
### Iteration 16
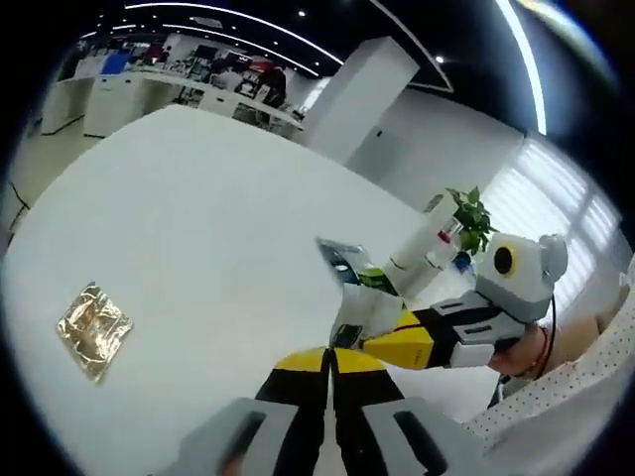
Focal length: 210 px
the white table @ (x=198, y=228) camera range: 0.213m
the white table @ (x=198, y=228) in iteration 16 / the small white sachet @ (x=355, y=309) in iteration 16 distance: 0.199m

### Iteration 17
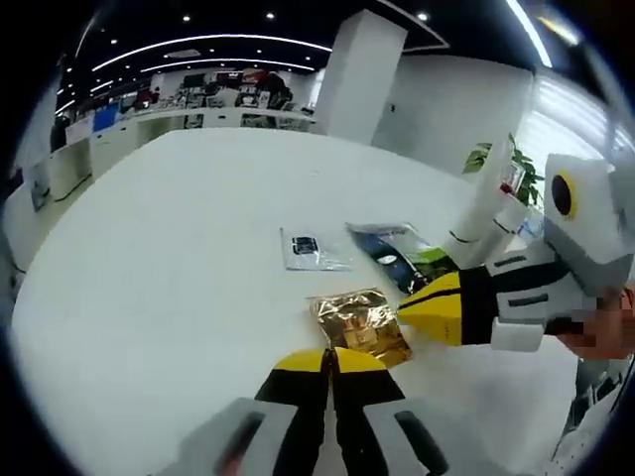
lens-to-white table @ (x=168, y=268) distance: 0.136m
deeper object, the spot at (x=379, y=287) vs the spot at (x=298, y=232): the spot at (x=298, y=232)
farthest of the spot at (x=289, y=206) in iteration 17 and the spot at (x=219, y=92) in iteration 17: the spot at (x=219, y=92) in iteration 17
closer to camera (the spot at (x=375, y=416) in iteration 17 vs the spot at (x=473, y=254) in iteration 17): the spot at (x=375, y=416) in iteration 17
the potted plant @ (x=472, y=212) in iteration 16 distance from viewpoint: 0.819m
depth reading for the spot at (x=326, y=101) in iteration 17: 2.256m
